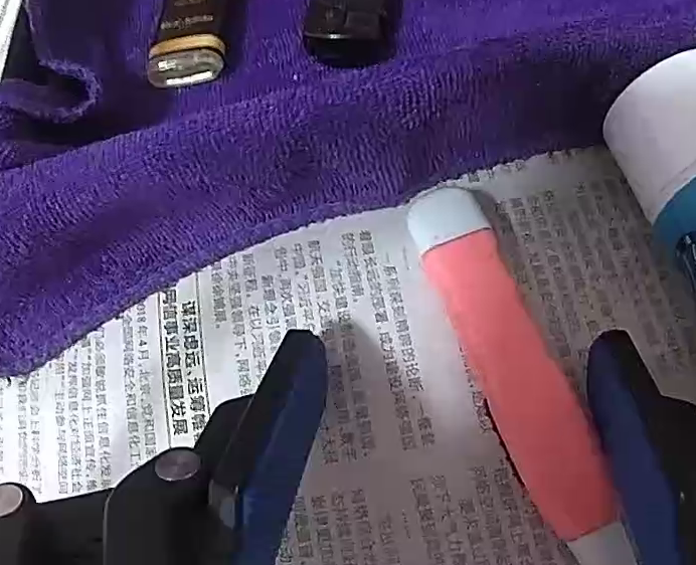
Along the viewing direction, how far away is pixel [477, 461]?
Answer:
11.7 centimetres
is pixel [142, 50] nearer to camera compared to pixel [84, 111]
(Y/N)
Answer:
N
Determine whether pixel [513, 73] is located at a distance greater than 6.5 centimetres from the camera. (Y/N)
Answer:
Y
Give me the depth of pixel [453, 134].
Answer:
12.5 centimetres
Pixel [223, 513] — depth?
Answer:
8.0 centimetres
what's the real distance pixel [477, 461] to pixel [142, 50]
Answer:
14.8 centimetres
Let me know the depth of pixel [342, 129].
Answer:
11.6 centimetres
